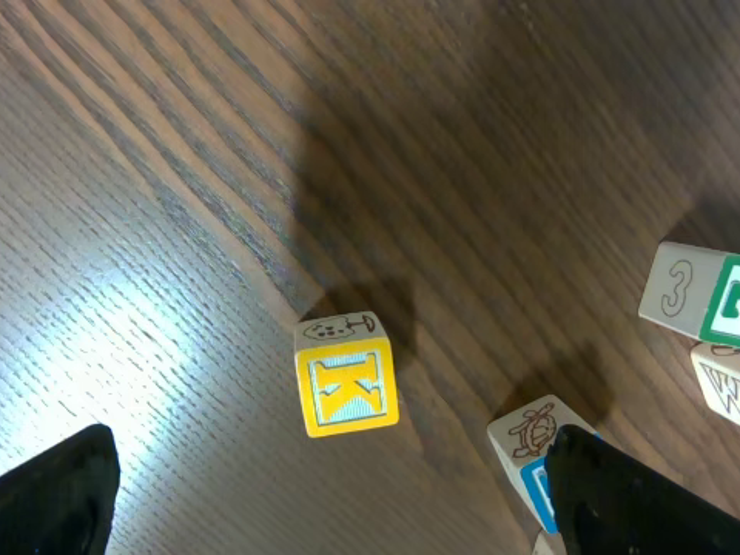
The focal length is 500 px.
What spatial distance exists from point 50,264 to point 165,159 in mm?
54

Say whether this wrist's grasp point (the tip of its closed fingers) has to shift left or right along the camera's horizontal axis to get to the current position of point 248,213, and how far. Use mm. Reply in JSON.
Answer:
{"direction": "left", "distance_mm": 33}

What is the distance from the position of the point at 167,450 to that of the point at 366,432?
0.076m

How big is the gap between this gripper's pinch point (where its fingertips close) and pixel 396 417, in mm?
68

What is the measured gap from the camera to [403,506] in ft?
0.663

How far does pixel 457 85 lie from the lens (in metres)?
0.171

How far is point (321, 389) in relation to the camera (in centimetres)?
15.5

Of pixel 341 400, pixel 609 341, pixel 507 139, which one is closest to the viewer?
pixel 341 400

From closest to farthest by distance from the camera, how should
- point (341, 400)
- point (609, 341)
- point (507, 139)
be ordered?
point (341, 400) < point (507, 139) < point (609, 341)

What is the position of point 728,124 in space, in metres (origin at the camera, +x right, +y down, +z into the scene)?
(0.128, -0.055, 0.189)

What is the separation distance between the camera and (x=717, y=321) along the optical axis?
171 mm

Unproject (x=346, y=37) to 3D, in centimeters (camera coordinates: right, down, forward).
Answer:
(-0.8, -7.8, 16.2)

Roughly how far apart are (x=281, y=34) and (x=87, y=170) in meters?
0.078

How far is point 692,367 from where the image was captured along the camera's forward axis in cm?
20.8

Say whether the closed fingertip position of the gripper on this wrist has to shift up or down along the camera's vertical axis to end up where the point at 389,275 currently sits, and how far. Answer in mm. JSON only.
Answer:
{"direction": "up", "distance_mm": 35}

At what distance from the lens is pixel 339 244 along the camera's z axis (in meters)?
0.176

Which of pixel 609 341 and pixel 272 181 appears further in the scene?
pixel 609 341

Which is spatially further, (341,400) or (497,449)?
(497,449)

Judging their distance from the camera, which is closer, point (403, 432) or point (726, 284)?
point (726, 284)

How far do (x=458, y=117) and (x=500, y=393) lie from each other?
10.4cm

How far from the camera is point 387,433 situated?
0.194 metres

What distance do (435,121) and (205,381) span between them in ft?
0.404

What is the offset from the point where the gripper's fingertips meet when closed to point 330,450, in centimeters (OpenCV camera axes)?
(-0.7, 3.3, 9.8)

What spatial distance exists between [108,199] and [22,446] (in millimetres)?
99

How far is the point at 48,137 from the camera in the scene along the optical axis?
154mm

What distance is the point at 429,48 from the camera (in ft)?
0.549

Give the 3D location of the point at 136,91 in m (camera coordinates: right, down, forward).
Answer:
(-0.076, -0.060, 0.156)
